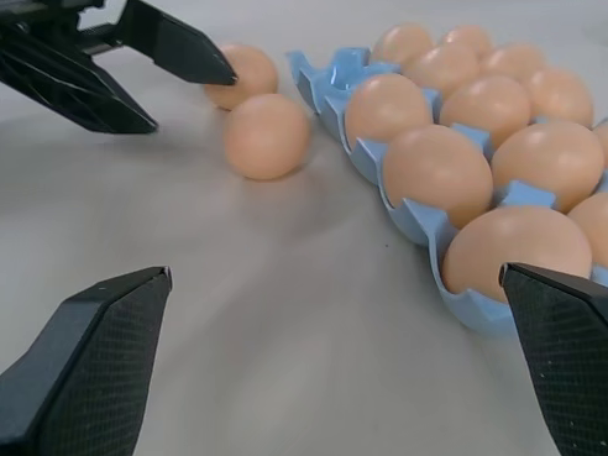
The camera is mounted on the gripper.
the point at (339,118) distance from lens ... 248 mm
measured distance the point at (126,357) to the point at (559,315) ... 72 mm
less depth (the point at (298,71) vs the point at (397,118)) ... The point at (397,118)
